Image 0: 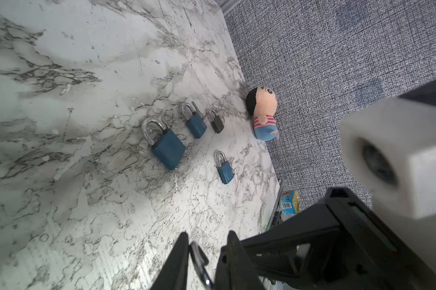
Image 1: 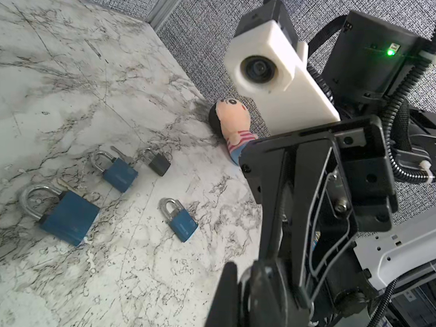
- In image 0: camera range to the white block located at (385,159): 61 mm
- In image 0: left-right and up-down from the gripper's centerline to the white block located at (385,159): Right: 66 mm and up: 57 mm
